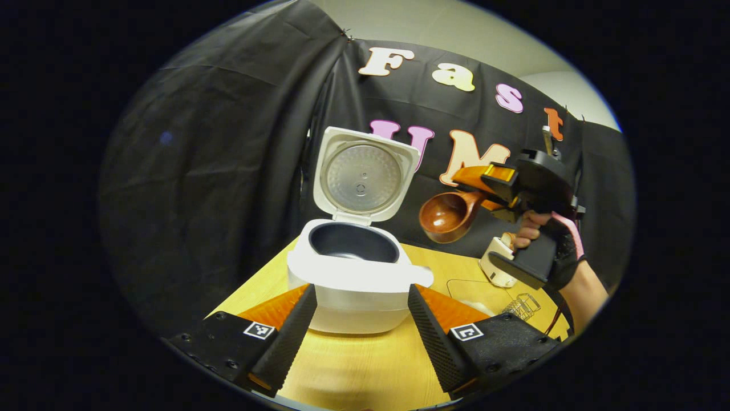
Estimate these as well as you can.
Depth-wise, the surface at 366,210 or the surface at 465,211: which comes first?
Answer: the surface at 465,211
Tell me the distance between the camera and the surface at 396,234. Give it in centimeters. Round it.
Answer: 89cm
Work out how far the surface at 335,305 is from the camera's viewpoint. Give it in centimeters. Round it.
Answer: 21cm
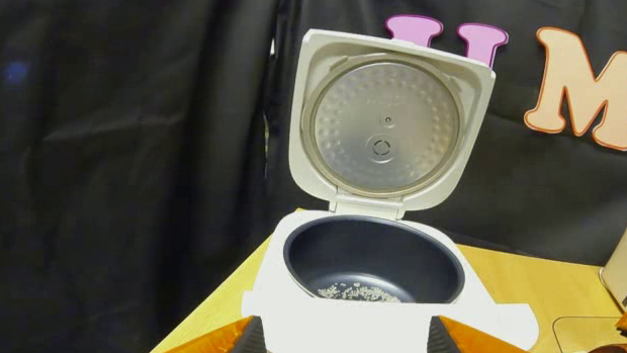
Depth-wise, the surface at 154,45 or the surface at 85,86: which comes first?
Answer: the surface at 85,86
Tell me the distance between the camera and the surface at 569,232. Give it in centimeters. Round it.
Answer: 66cm
Work out how far the surface at 383,51 is from the camera's viewpoint. Give it in centimeters. Round it.
Answer: 32cm
